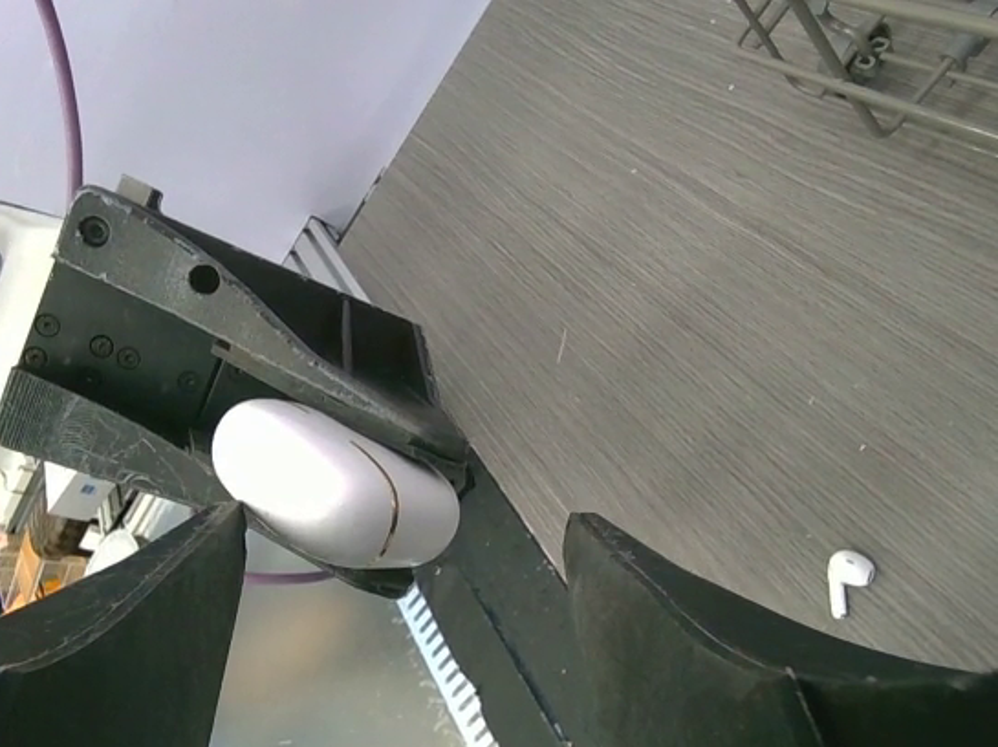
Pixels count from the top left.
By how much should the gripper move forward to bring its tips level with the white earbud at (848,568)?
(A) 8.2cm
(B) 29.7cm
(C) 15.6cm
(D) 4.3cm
(A)
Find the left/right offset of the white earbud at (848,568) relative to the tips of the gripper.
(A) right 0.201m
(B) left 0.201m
(A)
